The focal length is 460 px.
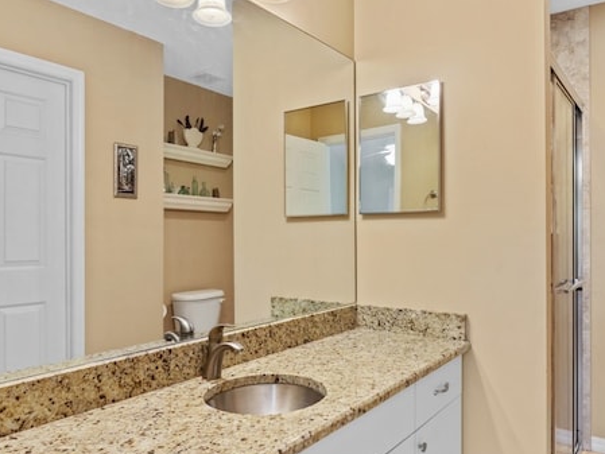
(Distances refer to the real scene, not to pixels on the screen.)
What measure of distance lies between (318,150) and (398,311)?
0.80m

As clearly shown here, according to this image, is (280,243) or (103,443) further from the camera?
(280,243)

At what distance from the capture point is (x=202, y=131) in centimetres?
152

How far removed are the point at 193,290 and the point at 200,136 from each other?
49cm

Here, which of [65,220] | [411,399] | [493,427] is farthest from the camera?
[493,427]

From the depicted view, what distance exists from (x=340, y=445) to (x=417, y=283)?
0.97 m

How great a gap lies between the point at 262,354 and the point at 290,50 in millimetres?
1206

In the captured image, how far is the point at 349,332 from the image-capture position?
2.03 m

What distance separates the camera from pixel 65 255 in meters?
1.15

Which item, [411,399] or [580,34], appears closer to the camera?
[411,399]

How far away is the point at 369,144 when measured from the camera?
2.11m

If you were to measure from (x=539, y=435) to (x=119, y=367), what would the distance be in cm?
146

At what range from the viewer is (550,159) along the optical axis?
67.6 inches

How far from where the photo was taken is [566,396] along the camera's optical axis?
217 centimetres

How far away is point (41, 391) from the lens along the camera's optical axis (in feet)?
3.51

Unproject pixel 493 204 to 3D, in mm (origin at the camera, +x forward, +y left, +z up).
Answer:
(1767, -745, 89)

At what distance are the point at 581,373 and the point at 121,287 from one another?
8.37 ft

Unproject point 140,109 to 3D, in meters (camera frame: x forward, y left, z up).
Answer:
(1.33, 0.45, 0.33)

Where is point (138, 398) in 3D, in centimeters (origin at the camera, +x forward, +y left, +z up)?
(123, 43, -45)

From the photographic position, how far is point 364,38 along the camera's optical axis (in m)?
2.15

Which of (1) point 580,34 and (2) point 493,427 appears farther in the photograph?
(1) point 580,34

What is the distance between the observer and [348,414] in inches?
44.0

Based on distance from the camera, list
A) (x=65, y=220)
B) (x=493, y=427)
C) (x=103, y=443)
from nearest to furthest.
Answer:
1. (x=103, y=443)
2. (x=65, y=220)
3. (x=493, y=427)
